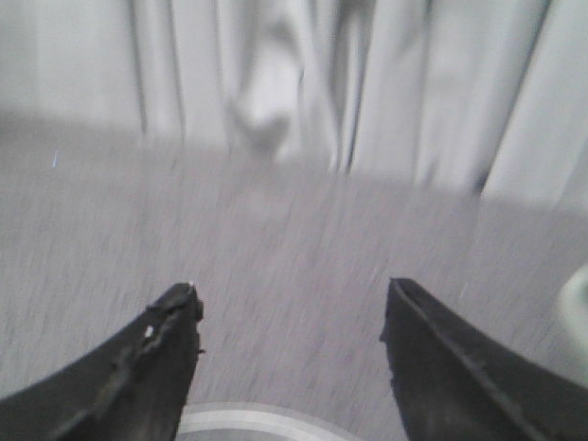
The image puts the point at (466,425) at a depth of seventy-two millimetres.
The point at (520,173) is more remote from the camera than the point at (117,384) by four hundred sixty-five millimetres.
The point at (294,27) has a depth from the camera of five hundred thirty-nine millimetres.
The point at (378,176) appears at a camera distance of five hundred eighty-four millimetres.
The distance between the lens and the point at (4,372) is two hundred eighty-four millimetres.
